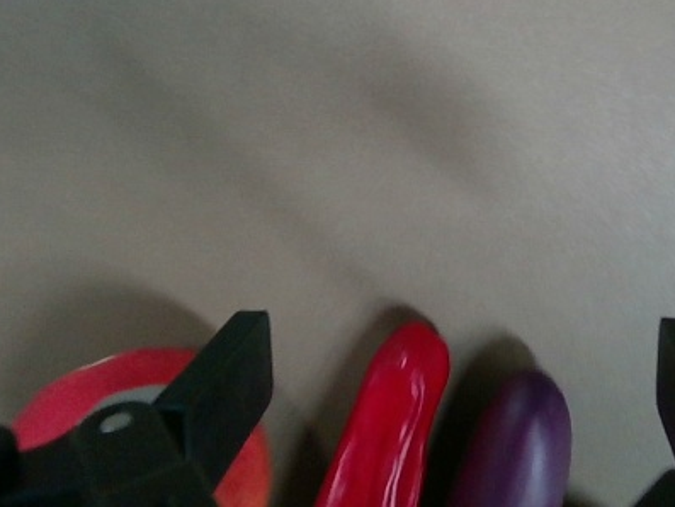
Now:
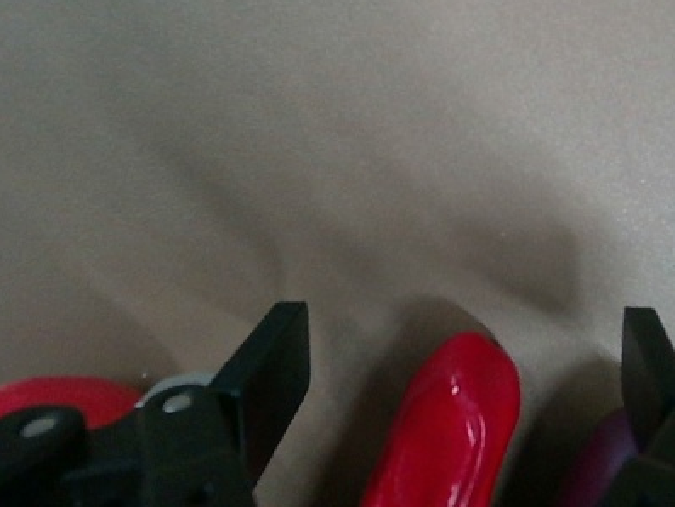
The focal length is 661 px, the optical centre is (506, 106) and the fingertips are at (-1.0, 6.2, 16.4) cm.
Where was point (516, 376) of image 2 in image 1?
[447, 357]
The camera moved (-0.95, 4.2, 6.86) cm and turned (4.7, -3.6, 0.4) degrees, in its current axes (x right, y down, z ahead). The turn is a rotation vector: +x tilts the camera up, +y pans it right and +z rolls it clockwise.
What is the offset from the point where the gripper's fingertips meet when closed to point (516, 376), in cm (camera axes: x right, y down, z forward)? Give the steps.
In image 1: (447, 357)
Lens distortion: small
Without the rotation = (447, 357) rotated by (-4.7, 3.6, -0.4) degrees = (489, 420)
Parallax in y = 420 - 376 = 44 px
Pixels from centre = 420 - 106 = 314 px
Depth = (focal length · move down - pixels from centre · move ahead) / parallax = (661 · 4.2 - 314 · 6.86) / 44 = (2776.2 - 2154.04) / 44 = 622.16 / 44 = 14.1 cm
Right of the camera = (x - centre x) · depth / focal length = (516 - 506) · 14.1 / 661 = 0.2 cm
Down from the camera = (y - centre y) · depth / focal length = (376 - 106) · 14.1 / 661 = 5.8 cm
From the fingertips = (right, down, depth) - fingertips = (0.2, 5.8, 14.1) - (-1.0, 6.2, 16.4) = (1.2, -0.4, -2.3) cm
Would the fingertips close on that exact spot? yes
